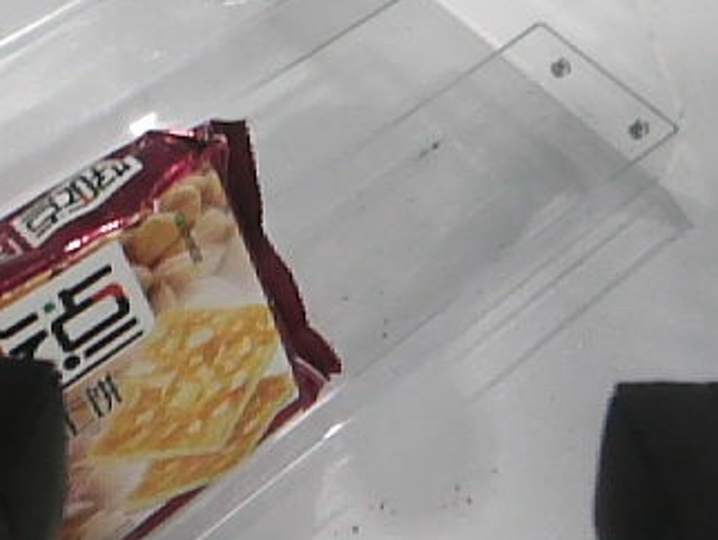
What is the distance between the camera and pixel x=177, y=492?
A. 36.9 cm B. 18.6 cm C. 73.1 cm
A.
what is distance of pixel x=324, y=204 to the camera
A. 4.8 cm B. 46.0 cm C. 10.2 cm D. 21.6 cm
B.
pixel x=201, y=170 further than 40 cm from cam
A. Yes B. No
B.
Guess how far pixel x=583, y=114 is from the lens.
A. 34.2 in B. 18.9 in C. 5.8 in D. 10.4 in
B.
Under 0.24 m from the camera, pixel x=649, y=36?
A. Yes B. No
B.
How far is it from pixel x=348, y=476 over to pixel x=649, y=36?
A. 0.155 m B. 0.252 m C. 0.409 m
B.
